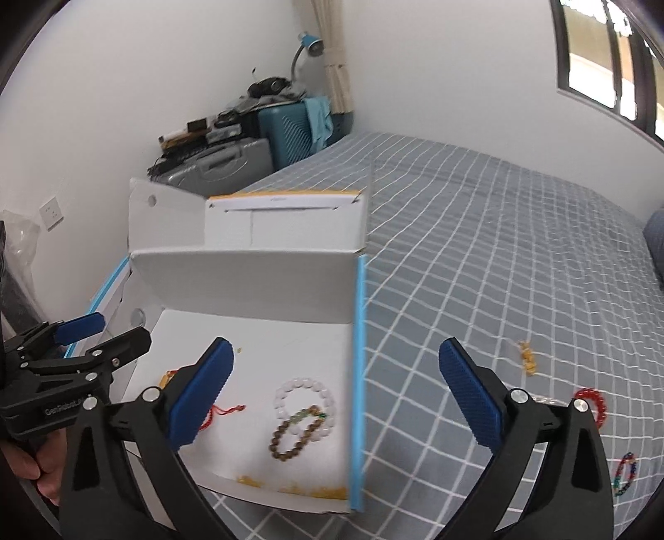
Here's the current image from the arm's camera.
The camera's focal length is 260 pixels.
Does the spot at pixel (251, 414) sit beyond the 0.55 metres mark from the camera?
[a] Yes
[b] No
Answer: [b] No
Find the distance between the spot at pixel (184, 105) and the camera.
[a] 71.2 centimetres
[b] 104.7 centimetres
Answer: [a] 71.2 centimetres
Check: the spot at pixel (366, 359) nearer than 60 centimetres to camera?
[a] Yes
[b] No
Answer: [a] Yes
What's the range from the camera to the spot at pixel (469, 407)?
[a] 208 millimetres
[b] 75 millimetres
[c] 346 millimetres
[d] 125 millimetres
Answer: [b] 75 millimetres
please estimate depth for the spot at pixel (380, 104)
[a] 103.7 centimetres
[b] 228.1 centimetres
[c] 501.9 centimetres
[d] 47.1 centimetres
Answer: [a] 103.7 centimetres
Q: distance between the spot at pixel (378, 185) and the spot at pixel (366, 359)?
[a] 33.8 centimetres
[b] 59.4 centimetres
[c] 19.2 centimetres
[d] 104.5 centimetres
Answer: [b] 59.4 centimetres
